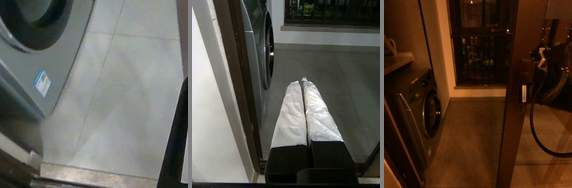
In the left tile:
Calculate the distance from pixel (92, 108) to pixel (92, 106). (Unit: metres)
Answer: 0.01 m
Give me the range from the camera to pixel (171, 14). (Unit: metres)
Answer: 1.43 m
How much distance separates the camera from pixel (83, 83) in metres?
Answer: 1.43 m
Pixel (92, 106) closer than 2.9 m to the lens? Return a boolean.
Answer: True
Pixel (92, 108) closer than pixel (128, 184)? Return a boolean.
Answer: False
Checking: how far is pixel (83, 83) from pixel (128, 184) in metres?
Answer: 0.46 m
Camera distance of pixel (118, 101) in metres?
Answer: 1.34 m
